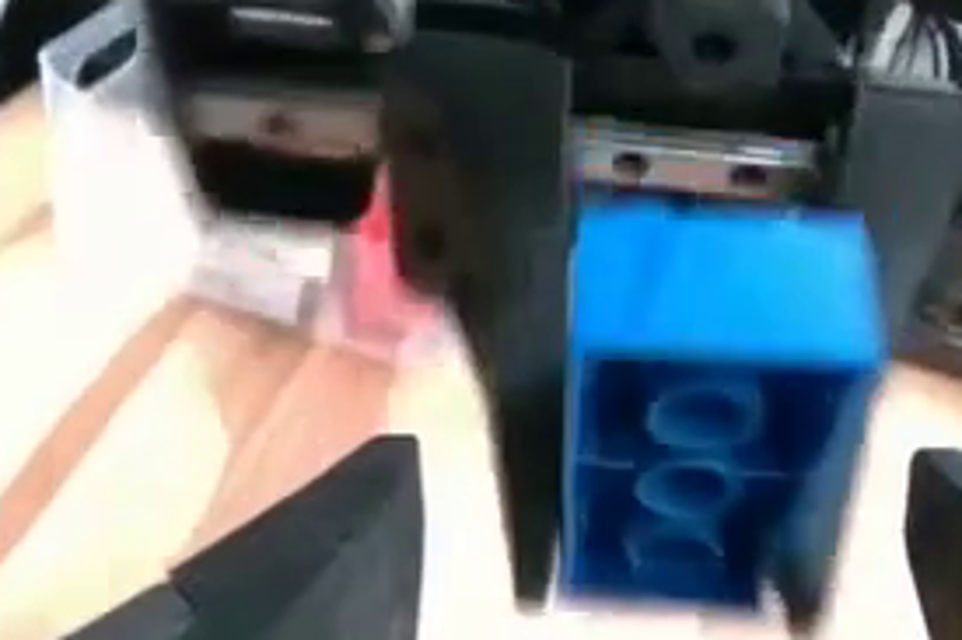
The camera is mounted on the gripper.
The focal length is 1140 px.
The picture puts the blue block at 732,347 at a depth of 116mm.
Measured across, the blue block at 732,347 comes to 32mm.
